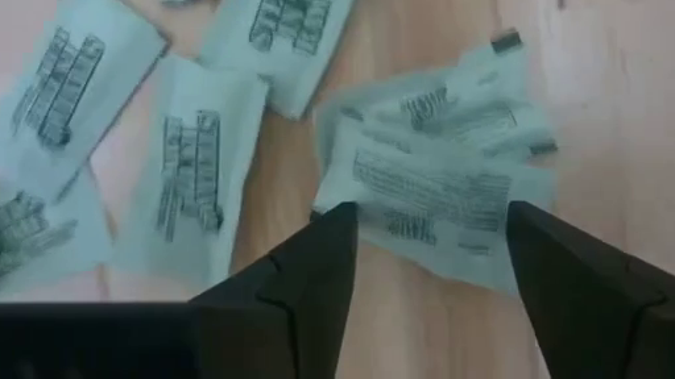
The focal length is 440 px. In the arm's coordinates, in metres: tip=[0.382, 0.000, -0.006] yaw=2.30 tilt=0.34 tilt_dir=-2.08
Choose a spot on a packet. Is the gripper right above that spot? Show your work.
Packet: at (99, 48)
Going straight down, the gripper lands at: (438, 217)
Gap right in the image ≈ -0.095 m
Gap up in the image ≈ 0.046 m
Image right, in the arm's axes = (cos(yaw), sin(yaw)) = (cos(2.30), sin(2.30)) = (-0.666, 0.746)
Image up, in the arm's axes = (-sin(yaw), cos(yaw)) = (-0.746, -0.666)
Move = gap right · image right + gap up · image up = -0.095 · (-0.666, 0.746) + 0.046 · (-0.746, -0.666) = (0.029, -0.102) m
Goal = tip + move = (0.382, 0.000) + (0.029, -0.102) = (0.411, -0.102) m
Distance to move = √(0.029² + (-0.102)²) = 0.106 m
Lined up (within 0.02 m)? 0.106 ≥ 0.02, so no
